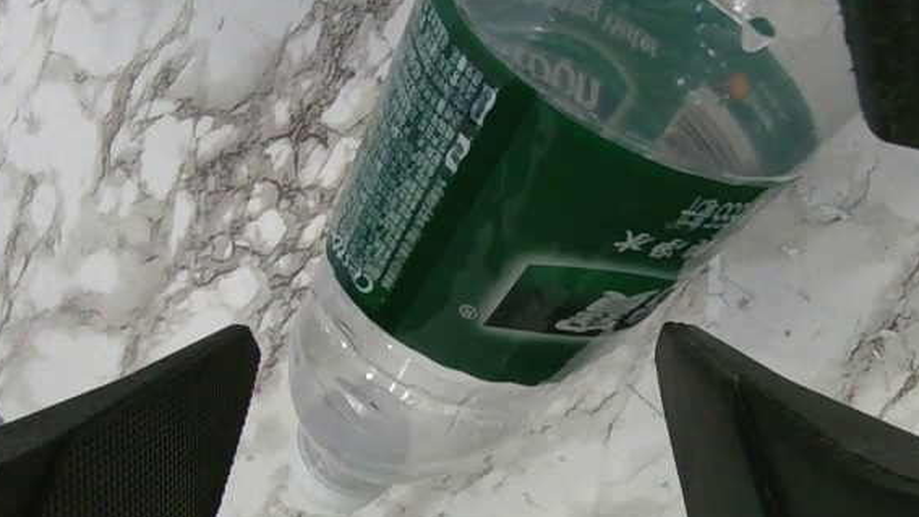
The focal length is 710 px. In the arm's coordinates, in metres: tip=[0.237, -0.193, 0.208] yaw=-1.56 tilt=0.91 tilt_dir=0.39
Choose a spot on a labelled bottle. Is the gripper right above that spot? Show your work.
Labelled bottle: at (618, 88)
Spot straight below the gripper: (455, 337)
Gap right in the picture ≈ 0.046 m
Gap up in the picture ≈ 0.042 m
Picture right, in the arm's axes = (cos(yaw), sin(yaw)) = (cos(-1.56), sin(-1.56)) = (0.011, -1.000)
Picture up, in the arm's axes = (-sin(yaw), cos(yaw)) = (1.000, 0.011)
Move = gap right × picture right + gap up × picture up = 0.046 × (0.011, -1.000) + 0.042 × (1.000, 0.011) = (0.043, -0.046) m
Target = tip + move = (0.237, -0.193) + (0.043, -0.046) = (0.280, -0.239) m
Length of the move = √(0.043² + (-0.046)²) = 0.063 m
Lined up (within 0.02 m)? 0.063 ≥ 0.02, so no
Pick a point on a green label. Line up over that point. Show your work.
Green label: at (519, 232)
Spot straight below the gripper: (455, 337)
Gap right in the picture ≈ 0.032 m
Gap up in the picture ≈ 0.024 m
Picture right, in the arm's axes = (cos(yaw), sin(yaw)) = (cos(-1.56), sin(-1.56)) = (0.011, -1.000)
Picture up, in the arm's axes = (-sin(yaw), cos(yaw)) = (1.000, 0.011)
Move = gap right × picture right + gap up × picture up = 0.032 × (0.011, -1.000) + 0.024 × (1.000, 0.011) = (0.024, -0.032) m
Target = tip + move = (0.237, -0.193) + (0.024, -0.032) = (0.261, -0.225) m
Length of the move = √(0.024² + (-0.032)²) = 0.040 m
Lined up before moving (within 0.02 m)? 0.040 ≥ 0.02, so no
